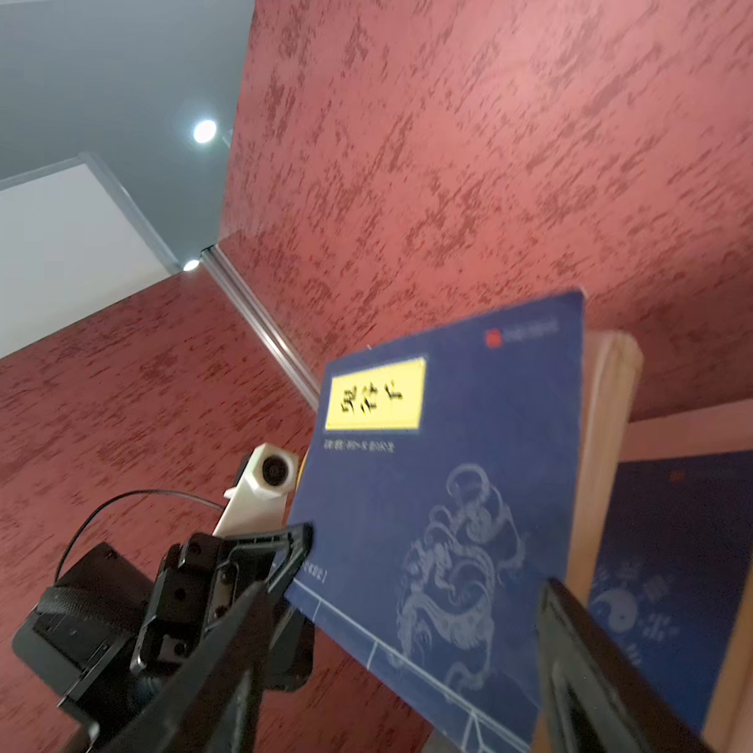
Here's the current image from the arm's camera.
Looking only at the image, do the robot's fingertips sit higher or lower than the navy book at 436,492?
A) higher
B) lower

B

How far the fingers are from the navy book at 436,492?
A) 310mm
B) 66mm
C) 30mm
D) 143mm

B

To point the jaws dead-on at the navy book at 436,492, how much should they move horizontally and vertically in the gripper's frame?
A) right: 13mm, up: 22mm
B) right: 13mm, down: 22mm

B

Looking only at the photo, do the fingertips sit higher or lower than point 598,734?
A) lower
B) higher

B

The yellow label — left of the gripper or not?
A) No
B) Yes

B

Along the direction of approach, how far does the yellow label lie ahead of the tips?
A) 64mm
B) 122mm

B

